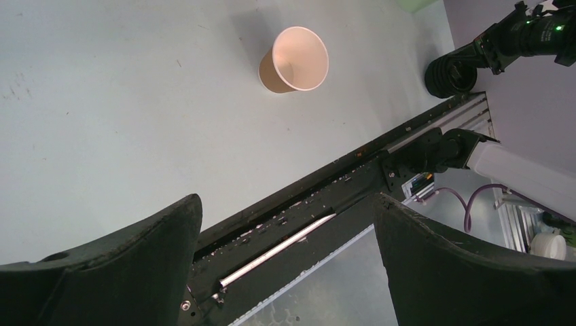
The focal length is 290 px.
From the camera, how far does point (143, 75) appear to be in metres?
0.394

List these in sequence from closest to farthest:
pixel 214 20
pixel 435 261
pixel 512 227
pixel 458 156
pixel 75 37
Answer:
pixel 435 261 < pixel 75 37 < pixel 214 20 < pixel 458 156 < pixel 512 227

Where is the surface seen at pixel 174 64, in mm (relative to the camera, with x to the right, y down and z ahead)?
(-163, -142, 412)

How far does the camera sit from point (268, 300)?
19.03 inches

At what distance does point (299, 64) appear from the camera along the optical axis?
1.563 ft

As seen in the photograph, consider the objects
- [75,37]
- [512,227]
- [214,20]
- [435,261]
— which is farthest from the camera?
[512,227]

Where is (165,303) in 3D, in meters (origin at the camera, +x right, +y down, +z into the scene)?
(-0.045, 0.050, 0.105)

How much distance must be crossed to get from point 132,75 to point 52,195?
0.179m

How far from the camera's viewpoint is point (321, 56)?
1.400 ft

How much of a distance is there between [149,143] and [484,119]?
0.801m

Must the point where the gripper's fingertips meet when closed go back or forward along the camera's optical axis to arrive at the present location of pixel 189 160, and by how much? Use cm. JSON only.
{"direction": "forward", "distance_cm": 27.5}

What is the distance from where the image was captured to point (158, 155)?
0.405 meters

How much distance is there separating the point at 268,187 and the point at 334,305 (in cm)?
26.4

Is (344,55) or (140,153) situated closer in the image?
(140,153)

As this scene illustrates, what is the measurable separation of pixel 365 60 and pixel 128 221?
0.496 meters

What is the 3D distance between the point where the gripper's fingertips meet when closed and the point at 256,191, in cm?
33.0

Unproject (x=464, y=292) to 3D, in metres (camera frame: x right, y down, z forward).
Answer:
(0.043, 0.032, 0.071)

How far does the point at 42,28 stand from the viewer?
1.128 feet

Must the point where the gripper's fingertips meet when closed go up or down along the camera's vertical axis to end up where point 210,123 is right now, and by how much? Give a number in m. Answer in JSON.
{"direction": "up", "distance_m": 0.078}

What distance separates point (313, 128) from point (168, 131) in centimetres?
24.0

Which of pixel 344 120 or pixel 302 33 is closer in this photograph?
pixel 302 33

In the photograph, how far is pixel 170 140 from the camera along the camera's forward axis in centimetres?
41.2

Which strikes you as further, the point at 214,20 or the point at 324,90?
the point at 324,90

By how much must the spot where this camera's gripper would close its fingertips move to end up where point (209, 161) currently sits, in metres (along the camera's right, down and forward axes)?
(-0.119, -0.021, 0.289)

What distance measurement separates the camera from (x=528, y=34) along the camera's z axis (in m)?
0.442

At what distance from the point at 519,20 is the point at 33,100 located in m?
0.698

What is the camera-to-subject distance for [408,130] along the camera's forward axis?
2.096 feet
